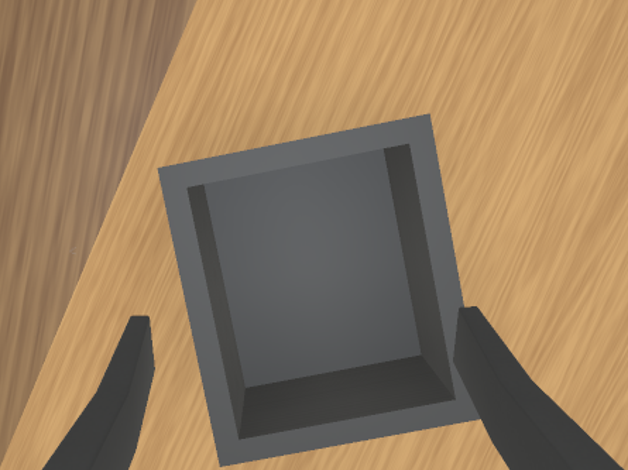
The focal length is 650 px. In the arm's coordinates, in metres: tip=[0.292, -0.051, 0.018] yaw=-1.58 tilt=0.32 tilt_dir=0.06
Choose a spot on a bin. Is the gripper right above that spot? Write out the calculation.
Bin: at (321, 290)
Where the gripper would land: (293, 278)
Error right in the picture ~ 0.011 m
Error up in the picture ~ -0.005 m
Picture right, in the arm's axes = (cos(yaw), sin(yaw)) = (cos(-1.58), sin(-1.58)) = (-0.009, -1.000)
Picture up, in the arm's axes = (-sin(yaw), cos(yaw)) = (1.000, -0.009)
Move = error right * picture right + error up * picture up = 0.011 * (-0.009, -1.000) + (-0.005) * (1.000, -0.009) = (-0.005, -0.011) m
Target = tip + move = (0.292, -0.051) + (-0.005, -0.011) = (0.287, -0.062) m
Distance to move = sqrt((-0.005)**2 + (-0.011)**2) = 0.012 m
Lined up (within 0.02 m)? 0.012 < 0.02, so yes
